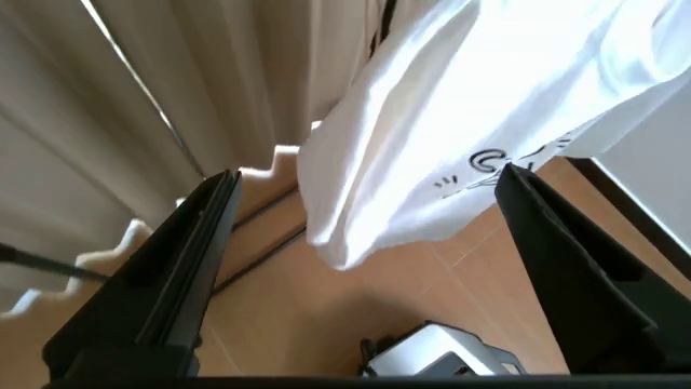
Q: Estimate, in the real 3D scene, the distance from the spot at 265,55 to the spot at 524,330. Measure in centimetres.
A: 131.1 cm.
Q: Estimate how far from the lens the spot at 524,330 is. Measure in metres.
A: 1.317 m.
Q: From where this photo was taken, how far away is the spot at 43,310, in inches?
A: 46.8 in.
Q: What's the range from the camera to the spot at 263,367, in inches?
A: 46.7 in.
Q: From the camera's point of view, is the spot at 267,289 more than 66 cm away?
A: Yep.
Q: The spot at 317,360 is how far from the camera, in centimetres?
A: 121.3 cm.
